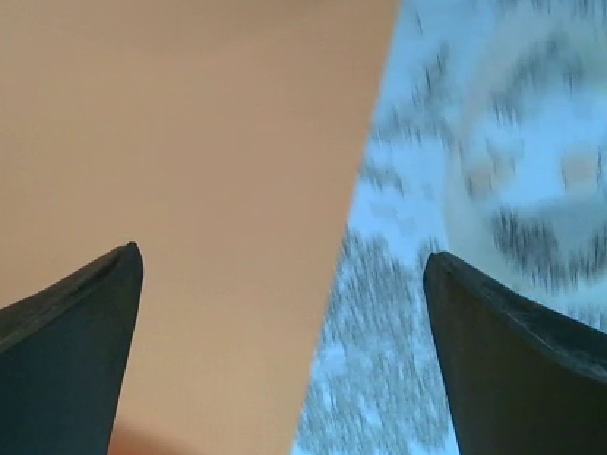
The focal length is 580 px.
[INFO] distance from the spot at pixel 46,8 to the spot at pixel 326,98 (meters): 0.11
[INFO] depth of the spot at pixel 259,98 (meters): 0.20
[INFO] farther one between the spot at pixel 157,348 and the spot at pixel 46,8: spot at pixel 157,348
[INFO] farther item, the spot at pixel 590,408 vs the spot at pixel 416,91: spot at pixel 416,91
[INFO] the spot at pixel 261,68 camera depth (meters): 0.19
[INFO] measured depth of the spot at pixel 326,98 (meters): 0.19
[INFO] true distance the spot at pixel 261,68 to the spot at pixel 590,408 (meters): 0.15
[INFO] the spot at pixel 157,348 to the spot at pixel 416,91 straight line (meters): 0.15
